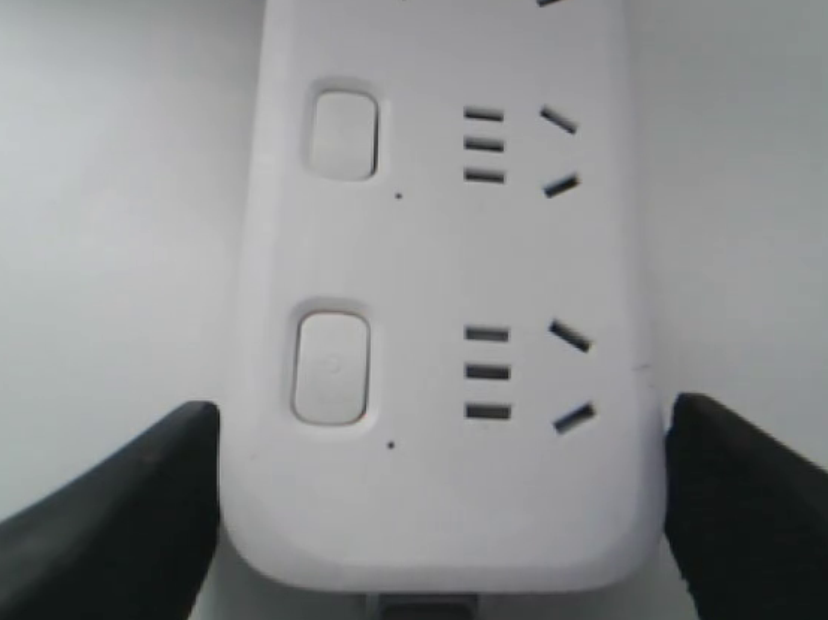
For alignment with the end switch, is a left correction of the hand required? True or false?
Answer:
true
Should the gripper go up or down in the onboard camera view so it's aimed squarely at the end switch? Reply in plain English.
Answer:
Up, as the camera sees it.
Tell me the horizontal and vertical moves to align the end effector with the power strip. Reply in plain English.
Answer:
Move the gripper 0.1 cm to the left and 0.6 cm up.
